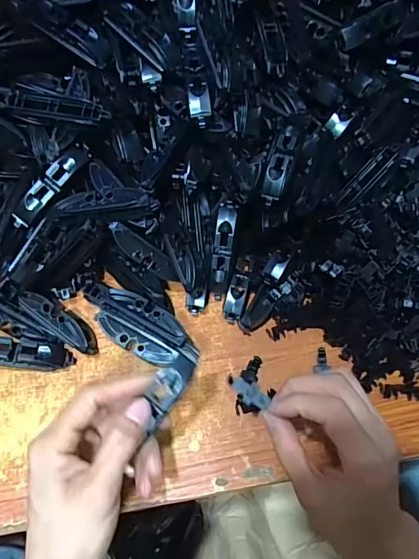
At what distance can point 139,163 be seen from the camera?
13.39 inches

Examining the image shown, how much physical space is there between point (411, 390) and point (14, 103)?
0.377 metres

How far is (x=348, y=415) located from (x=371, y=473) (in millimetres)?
32

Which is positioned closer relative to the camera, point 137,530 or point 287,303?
point 287,303

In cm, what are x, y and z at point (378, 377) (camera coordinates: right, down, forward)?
(13.5, 7.8, 34.3)

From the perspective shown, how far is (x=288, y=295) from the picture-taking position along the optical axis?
1.184 feet

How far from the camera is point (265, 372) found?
34.3 cm

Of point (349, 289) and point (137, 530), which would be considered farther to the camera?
point (137, 530)

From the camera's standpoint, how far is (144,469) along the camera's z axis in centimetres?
26.9

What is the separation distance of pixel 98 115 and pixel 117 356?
0.187 m

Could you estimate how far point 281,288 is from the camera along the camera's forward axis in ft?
1.174

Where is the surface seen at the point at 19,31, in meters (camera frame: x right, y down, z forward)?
(-0.149, -0.194, 0.338)

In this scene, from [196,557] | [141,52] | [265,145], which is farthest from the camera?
[196,557]

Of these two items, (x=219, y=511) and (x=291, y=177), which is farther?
(x=219, y=511)

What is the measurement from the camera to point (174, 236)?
1.136 feet

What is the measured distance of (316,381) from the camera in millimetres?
260

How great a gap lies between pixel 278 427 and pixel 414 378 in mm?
144

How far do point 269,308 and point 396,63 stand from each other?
25.9 cm

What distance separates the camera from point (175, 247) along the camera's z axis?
345 millimetres

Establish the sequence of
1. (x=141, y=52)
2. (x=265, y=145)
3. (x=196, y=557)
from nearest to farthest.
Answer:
(x=141, y=52)
(x=265, y=145)
(x=196, y=557)

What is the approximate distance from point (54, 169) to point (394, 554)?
1.126 feet

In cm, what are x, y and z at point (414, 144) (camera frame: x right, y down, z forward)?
(17.7, -11.6, 37.2)

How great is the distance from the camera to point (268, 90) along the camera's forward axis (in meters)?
0.352
